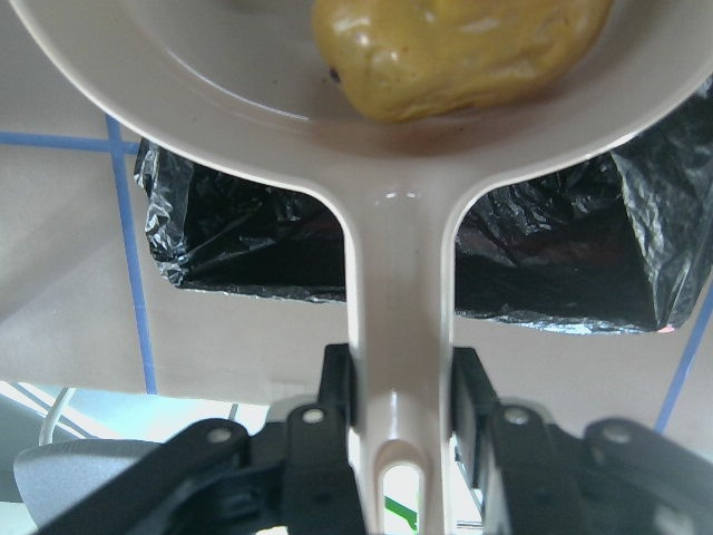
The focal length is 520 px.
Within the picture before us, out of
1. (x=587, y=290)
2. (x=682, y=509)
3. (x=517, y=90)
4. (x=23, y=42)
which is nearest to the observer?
(x=682, y=509)

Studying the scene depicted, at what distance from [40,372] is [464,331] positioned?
1.382 feet

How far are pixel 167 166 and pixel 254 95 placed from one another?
194 millimetres

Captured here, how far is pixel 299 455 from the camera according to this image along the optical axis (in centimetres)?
9.6

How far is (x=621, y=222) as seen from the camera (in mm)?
346

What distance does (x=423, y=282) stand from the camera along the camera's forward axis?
0.468 ft

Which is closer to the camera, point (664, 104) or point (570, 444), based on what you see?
point (570, 444)

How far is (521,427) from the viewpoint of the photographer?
0.103m

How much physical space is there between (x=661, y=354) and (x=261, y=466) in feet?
1.598

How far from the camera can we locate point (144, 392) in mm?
519

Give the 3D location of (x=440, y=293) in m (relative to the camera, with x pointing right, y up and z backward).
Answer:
(0.022, -0.008, -0.143)

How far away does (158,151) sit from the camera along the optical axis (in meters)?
0.346

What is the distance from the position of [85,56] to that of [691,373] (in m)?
0.544

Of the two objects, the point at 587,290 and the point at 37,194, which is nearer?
the point at 587,290

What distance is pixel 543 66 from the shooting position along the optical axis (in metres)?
0.156

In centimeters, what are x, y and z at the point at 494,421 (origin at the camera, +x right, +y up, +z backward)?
(2.7, -3.2, -10.5)

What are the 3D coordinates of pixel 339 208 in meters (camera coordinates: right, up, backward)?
(-0.006, 0.016, -0.144)

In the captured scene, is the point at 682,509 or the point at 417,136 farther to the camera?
the point at 417,136

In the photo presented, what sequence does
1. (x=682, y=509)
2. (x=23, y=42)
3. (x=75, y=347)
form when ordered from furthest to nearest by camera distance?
(x=75, y=347)
(x=23, y=42)
(x=682, y=509)

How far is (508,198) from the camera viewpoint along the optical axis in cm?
37.0

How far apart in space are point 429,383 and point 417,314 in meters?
0.020

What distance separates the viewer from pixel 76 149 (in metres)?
0.417

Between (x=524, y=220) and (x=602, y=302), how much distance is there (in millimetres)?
78
